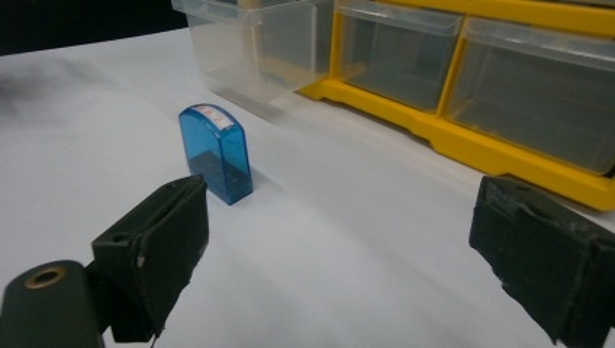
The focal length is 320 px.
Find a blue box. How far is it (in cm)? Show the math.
Pixel: (216, 154)
Endpoints: (208, 105), (225, 202)
Size in pixels = √((225 − 208)² + (202 − 105)²) = 98 px
Actual size ≈ 6.5 cm
Depth = focal length × actual size / size in pixels = 320 × 6.5 / 98 = 21.2 cm
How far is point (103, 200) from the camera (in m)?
0.216
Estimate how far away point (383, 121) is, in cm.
31.8
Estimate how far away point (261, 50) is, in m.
0.259
